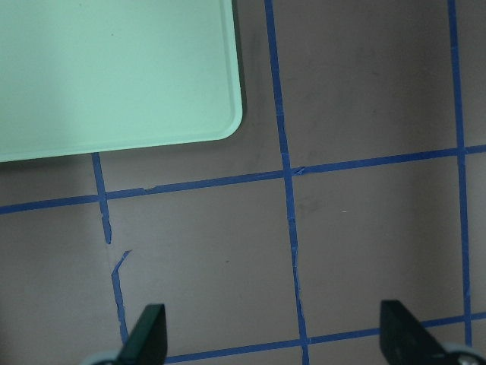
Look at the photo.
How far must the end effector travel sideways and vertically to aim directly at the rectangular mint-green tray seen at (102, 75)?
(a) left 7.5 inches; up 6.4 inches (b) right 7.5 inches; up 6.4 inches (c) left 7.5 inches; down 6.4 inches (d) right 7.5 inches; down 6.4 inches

a

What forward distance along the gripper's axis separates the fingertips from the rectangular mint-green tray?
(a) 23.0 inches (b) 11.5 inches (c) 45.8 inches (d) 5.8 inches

b

